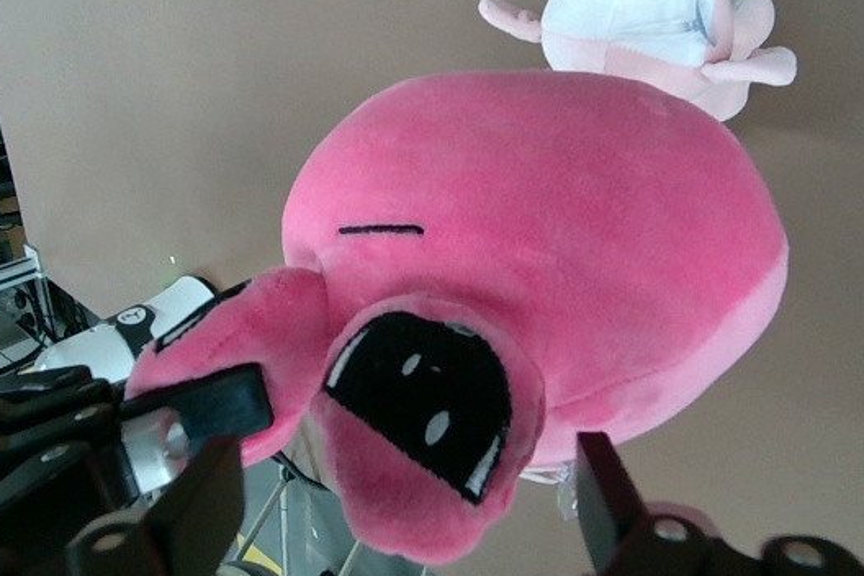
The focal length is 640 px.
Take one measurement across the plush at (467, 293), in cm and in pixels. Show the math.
Real size ≈ 13.3 cm
Edges: (308, 159), (634, 435)
Size in the image = sqrt((634 - 308)^2 + (435 - 159)^2) = 427 px
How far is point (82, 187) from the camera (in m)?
1.153
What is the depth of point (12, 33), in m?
1.129
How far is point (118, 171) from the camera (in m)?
1.048
